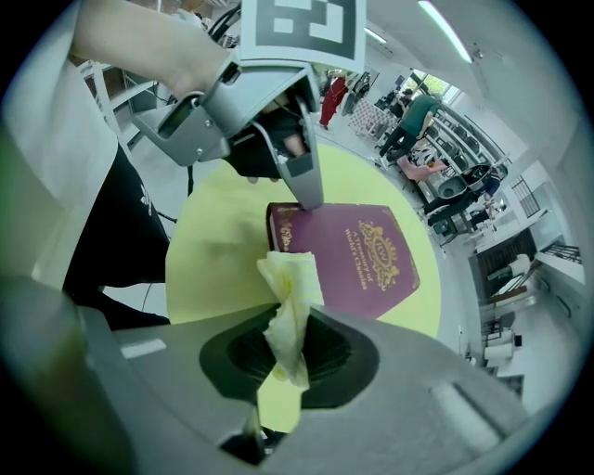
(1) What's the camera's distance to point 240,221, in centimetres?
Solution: That's 19.3 cm.
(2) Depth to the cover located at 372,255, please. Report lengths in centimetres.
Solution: Depth: 16.4 cm.
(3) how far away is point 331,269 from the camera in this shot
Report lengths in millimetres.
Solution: 143 mm.
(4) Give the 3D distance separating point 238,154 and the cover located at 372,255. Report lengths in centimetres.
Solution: Somewhere around 20.0 cm.
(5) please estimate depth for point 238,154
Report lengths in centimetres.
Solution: 13.4 cm from the camera.
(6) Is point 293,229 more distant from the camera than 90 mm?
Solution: yes
